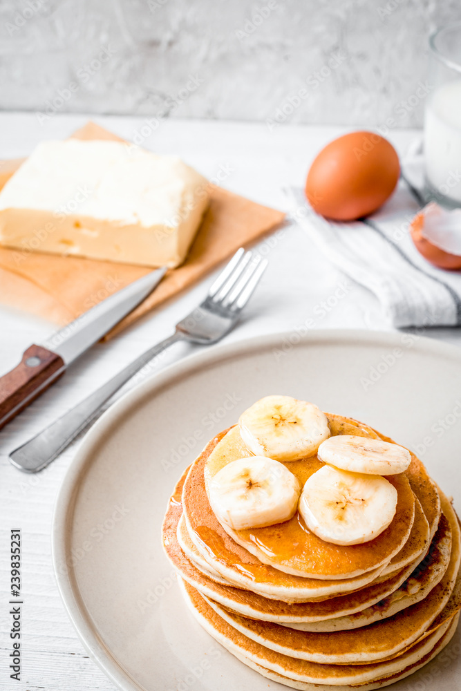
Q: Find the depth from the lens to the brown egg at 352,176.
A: 0.531 m
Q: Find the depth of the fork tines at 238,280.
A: 0.506 m
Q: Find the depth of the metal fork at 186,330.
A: 0.476 m
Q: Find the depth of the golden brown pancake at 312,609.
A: 0.337 m
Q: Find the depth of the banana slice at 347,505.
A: 0.334 m
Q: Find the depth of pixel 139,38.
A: 0.633 m
